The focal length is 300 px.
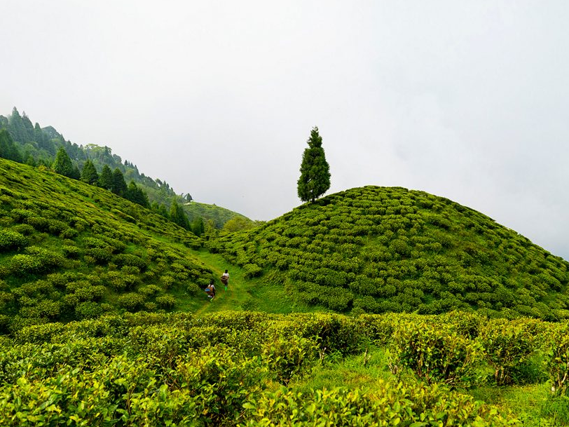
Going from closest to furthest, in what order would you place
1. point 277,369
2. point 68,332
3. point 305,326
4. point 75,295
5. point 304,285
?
point 277,369, point 305,326, point 68,332, point 75,295, point 304,285

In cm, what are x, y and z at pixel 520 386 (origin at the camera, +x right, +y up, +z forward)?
(762, -557, 814)

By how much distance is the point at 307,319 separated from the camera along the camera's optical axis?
41.7 feet

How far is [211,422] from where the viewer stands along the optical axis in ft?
19.9

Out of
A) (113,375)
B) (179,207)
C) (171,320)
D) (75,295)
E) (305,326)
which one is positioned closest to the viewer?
(113,375)

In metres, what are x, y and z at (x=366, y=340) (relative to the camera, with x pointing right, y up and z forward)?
(3.60, -5.42, 12.05)

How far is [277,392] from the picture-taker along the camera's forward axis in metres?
4.68

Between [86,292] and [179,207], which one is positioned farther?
[179,207]

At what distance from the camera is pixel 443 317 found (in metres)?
12.6

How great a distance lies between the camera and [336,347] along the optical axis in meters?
11.7

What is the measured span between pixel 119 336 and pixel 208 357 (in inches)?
298

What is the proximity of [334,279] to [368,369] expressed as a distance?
1544 cm

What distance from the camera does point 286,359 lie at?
26.2ft

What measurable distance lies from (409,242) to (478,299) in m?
8.37

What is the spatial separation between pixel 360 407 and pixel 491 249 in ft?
103

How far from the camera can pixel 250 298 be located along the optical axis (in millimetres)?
25345

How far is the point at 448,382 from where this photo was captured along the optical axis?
7.38 m

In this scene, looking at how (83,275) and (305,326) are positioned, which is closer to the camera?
(305,326)

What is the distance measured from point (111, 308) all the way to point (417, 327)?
19.1 meters

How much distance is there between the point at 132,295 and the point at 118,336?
36.1 ft

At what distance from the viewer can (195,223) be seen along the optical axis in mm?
64825

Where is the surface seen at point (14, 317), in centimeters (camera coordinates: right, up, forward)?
(-1338, -544, 1794)

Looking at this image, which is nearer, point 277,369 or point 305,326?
point 277,369
